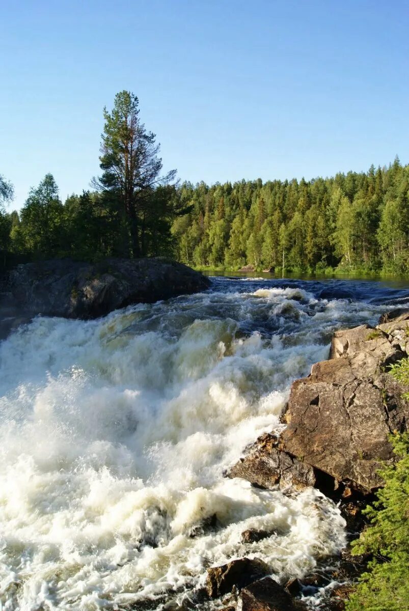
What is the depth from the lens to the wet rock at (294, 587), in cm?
704.3
